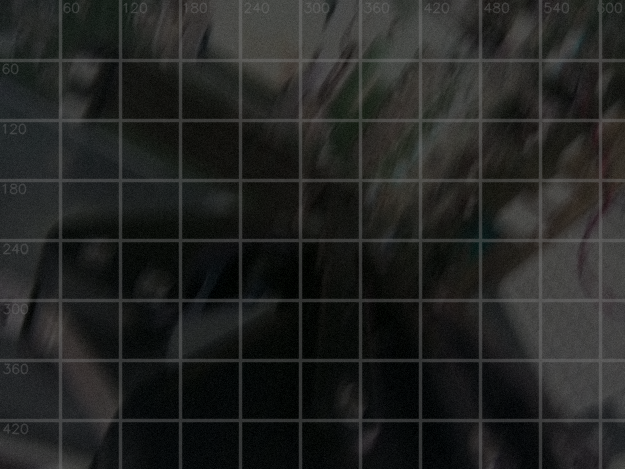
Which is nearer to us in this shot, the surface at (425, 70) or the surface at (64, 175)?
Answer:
The surface at (425, 70)
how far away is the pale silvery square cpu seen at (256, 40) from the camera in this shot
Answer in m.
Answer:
0.166 m
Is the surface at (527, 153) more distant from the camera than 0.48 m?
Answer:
No
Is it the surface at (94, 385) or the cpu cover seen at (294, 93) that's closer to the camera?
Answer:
The surface at (94, 385)
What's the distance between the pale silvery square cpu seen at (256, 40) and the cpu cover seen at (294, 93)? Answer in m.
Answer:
0.028 m
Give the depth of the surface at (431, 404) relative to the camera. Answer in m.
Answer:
0.071 m
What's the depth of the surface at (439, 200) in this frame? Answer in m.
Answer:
0.217 m
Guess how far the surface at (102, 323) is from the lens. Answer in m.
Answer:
0.066 m
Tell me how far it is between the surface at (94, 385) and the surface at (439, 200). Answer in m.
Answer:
0.193 m
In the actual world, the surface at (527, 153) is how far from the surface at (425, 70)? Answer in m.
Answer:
0.073 m
